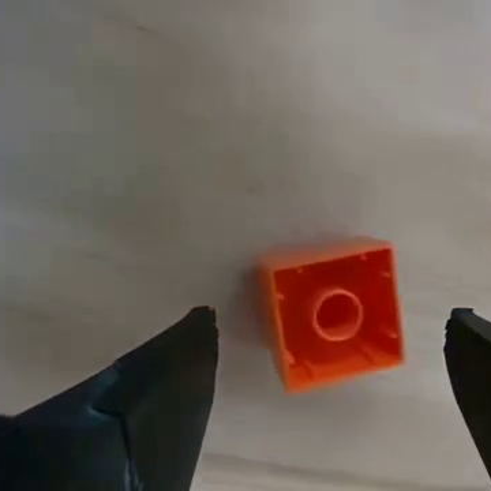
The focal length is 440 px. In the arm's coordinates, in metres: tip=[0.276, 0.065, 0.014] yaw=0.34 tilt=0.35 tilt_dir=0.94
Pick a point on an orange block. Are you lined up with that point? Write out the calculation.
Orange block: at (333, 307)
Going straight down, the gripper lands at: (331, 325)
Error right in the image: about 0.001 m
Error up in the image: about 0.004 m
Image right, in the arm's axes = (cos(yaw), sin(yaw)) = (cos(0.34), sin(0.34)) = (0.943, 0.333)
Image up, in the arm's axes = (-sin(yaw), cos(yaw)) = (-0.333, 0.943)
Move = error right * image right + error up * image up = 0.001 * (0.943, 0.333) + 0.004 * (-0.333, 0.943) = (0.000, 0.004) m
Goal = tip + move = (0.276, 0.065) + (0.000, 0.004) = (0.276, 0.069) m
Length of the move = sqrt(0.000^2 + 0.004^2) = 0.004 m
Lined up (within 0.02 m)? 0.004 < 0.02, so yes
